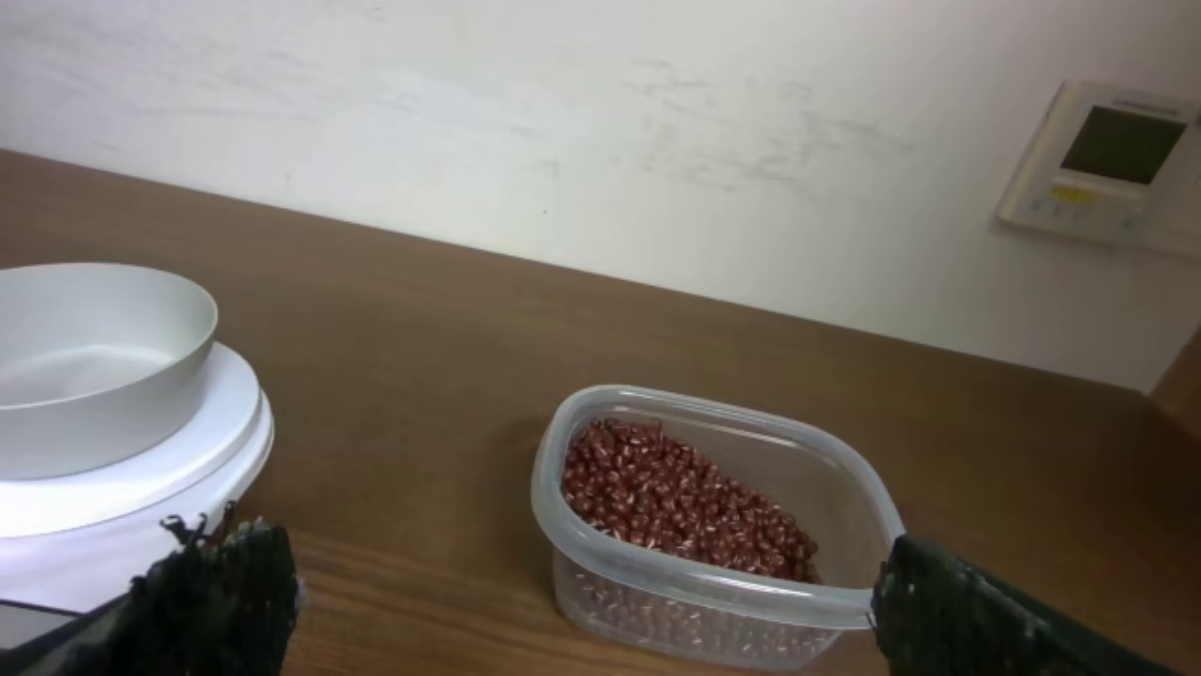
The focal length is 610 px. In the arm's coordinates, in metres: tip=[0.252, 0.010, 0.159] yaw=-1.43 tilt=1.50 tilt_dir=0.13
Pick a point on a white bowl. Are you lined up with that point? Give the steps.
White bowl: pixel (106, 325)
Going straight down, the gripper lands: below the image
Gap right in the image: about -0.239 m
Gap up in the image: about 0.208 m
Image right, in the arm's axes = (cos(yaw), sin(yaw)) = (cos(-1.43), sin(-1.43)) = (0.140, -0.990)
Image up, in the arm's axes = (-sin(yaw), cos(yaw)) = (0.990, 0.140)
Move = gap right * image right + gap up * image up = -0.239 * (0.140, -0.990) + 0.208 * (0.990, 0.140) = (0.172, 0.266) m
New position = tip + move = (0.252, 0.010) + (0.172, 0.266) = (0.424, 0.276) m
Distance to move = sqrt(0.172^2 + 0.266^2) = 0.317 m
Lined up (within 0.02 m)? 0.317 >= 0.02, so no
